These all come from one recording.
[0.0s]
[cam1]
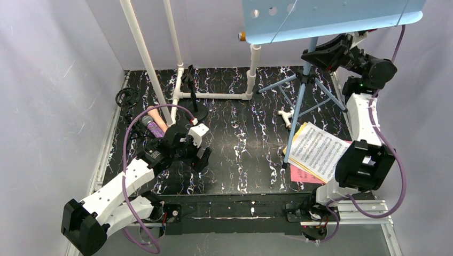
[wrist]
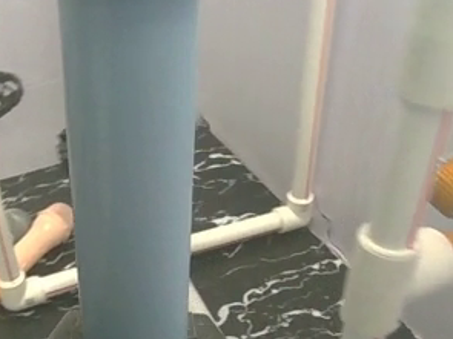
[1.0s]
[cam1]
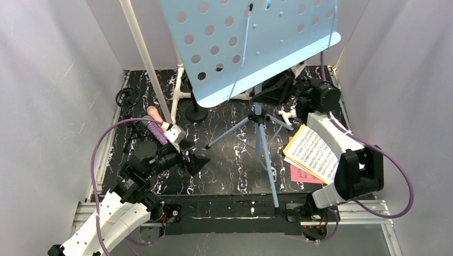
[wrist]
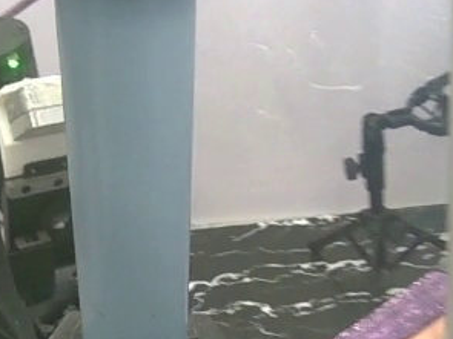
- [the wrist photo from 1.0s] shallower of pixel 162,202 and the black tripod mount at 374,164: pixel 162,202
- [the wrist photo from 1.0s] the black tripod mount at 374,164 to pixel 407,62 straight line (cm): 20.5
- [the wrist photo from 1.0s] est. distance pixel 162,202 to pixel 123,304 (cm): 1.9
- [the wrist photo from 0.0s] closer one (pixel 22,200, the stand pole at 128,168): stand pole at 128,168
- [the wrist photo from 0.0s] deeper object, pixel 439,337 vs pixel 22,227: pixel 22,227
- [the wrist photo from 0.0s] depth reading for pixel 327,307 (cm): 77.2
